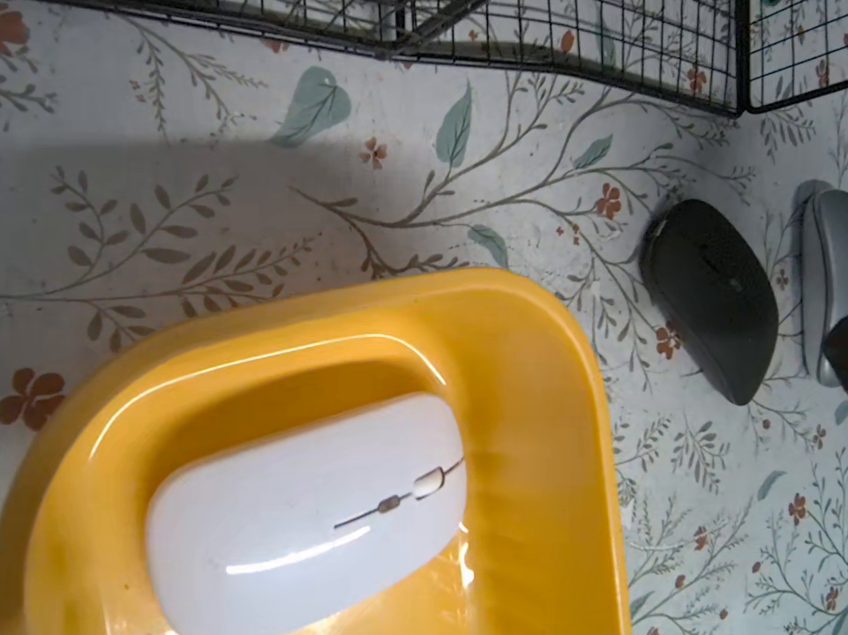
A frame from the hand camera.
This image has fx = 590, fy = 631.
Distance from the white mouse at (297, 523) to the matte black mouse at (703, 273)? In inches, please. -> about 8.7in
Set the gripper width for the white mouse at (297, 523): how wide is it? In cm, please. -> about 5.7cm
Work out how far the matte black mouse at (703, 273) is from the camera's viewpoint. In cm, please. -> about 27.9cm
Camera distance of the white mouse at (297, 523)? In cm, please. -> about 17.2cm
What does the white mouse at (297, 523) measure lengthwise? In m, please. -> about 0.105m
